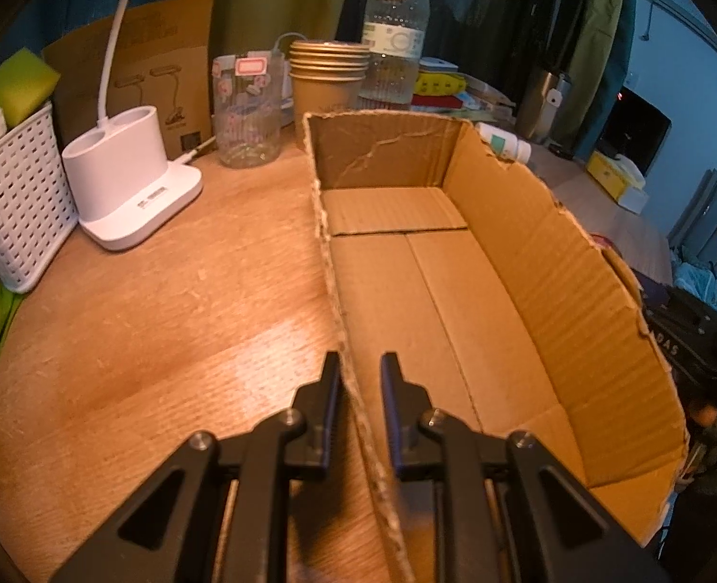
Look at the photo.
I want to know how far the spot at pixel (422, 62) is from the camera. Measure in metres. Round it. 0.33 metres.
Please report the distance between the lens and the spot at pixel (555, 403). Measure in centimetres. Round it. 13 centimetres.
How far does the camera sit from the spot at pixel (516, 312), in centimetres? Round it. 16 centimetres.
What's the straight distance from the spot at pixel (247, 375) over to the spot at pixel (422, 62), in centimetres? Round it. 46 centimetres.
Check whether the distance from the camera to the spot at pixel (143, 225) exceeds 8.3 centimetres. Yes.
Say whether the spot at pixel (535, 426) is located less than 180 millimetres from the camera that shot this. Yes.
